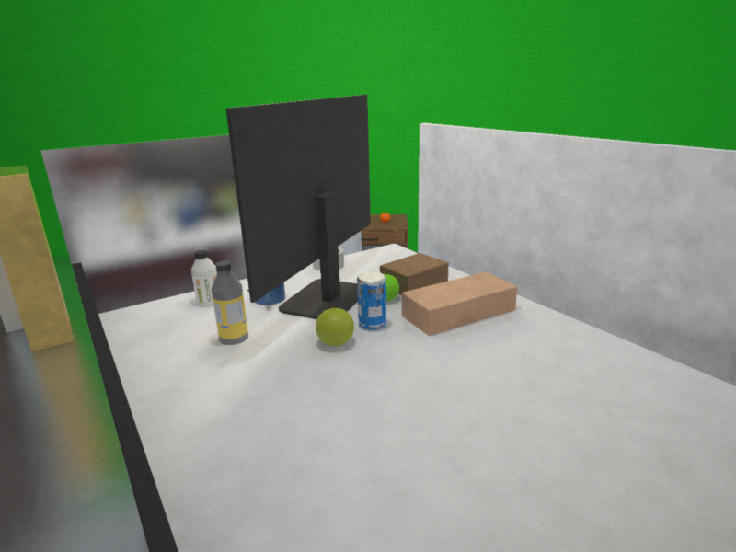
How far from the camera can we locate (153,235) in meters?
1.48

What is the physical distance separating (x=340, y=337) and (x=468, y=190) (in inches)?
28.28

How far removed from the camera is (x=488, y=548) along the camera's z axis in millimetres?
598

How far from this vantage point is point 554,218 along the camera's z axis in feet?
4.17

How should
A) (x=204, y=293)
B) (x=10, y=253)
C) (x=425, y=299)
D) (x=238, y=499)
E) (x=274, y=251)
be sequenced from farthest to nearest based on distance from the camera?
(x=10, y=253) → (x=204, y=293) → (x=425, y=299) → (x=274, y=251) → (x=238, y=499)

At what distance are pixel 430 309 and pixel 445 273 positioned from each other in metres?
0.30

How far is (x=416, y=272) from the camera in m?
1.28

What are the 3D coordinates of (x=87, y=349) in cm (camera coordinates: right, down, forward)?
(-146.1, 38.1, 256.5)

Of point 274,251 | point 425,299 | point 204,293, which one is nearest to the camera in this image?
point 274,251

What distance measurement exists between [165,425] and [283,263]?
40.1 centimetres

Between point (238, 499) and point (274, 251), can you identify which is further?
point (274, 251)

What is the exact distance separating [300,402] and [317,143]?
1.948ft

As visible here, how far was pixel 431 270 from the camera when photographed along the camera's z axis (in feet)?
4.29

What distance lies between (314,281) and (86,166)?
689mm

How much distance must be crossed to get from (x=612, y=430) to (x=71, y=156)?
4.627 feet

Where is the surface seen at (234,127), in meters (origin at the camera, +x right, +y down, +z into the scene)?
(-0.235, -0.261, 0.865)

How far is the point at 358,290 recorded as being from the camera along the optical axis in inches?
43.30

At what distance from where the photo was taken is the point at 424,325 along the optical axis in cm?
109.8

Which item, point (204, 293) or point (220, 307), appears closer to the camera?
point (220, 307)

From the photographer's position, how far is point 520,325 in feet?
3.70

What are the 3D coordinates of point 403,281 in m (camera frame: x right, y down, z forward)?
(0.092, 0.013, 1.276)

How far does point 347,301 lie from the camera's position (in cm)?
125.1

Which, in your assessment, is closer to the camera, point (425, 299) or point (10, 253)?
point (425, 299)
